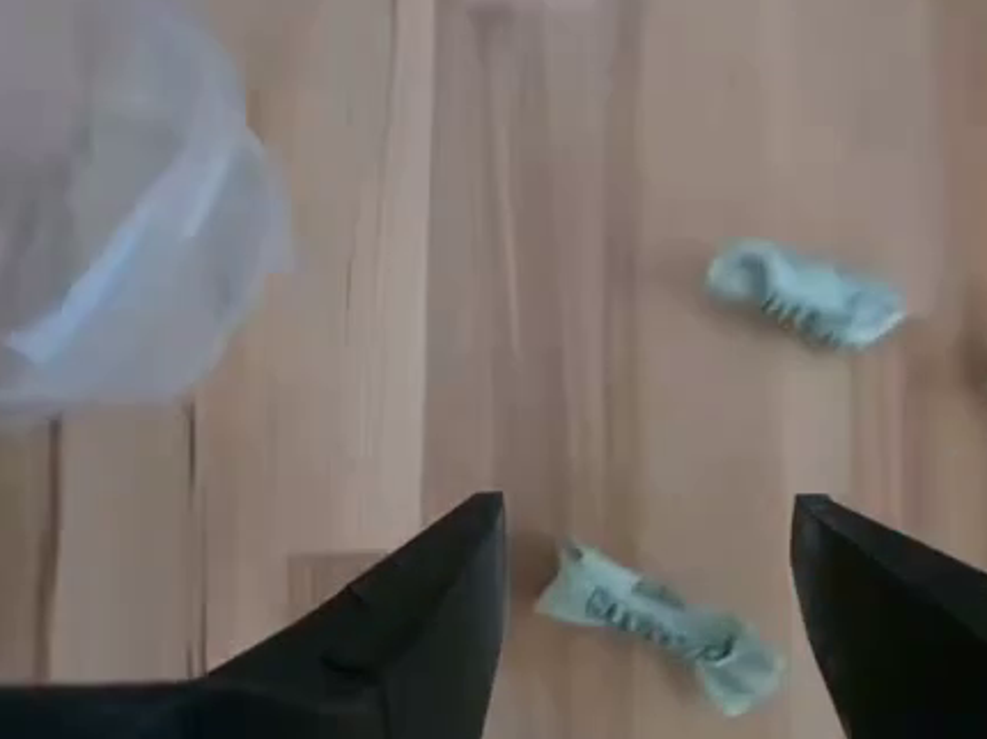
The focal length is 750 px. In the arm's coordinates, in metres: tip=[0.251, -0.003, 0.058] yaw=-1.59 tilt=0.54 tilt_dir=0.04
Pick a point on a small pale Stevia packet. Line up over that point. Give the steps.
Small pale Stevia packet: at (600, 595)
Going straight down, the gripper lands at: (643, 524)
Offset right in the picture ≈ -0.010 m
Offset up in the picture ≈ -0.016 m
Picture right, in the arm's axes = (cos(yaw), sin(yaw)) = (cos(-1.59), sin(-1.59)) = (-0.019, -1.000)
Picture up, in the arm's axes = (-sin(yaw), cos(yaw)) = (1.000, -0.019)
Move = offset right × picture right + offset up × picture up = -0.010 × (-0.019, -1.000) + (-0.016) × (1.000, -0.019) = (-0.016, 0.010) m
Target = tip + move = (0.251, -0.003) + (-0.016, 0.010) = (0.235, 0.007) m
Distance to move = √((-0.016)² + 0.010²) = 0.019 m
Already lined up (within 0.02 m)? 0.019 < 0.02, so yes
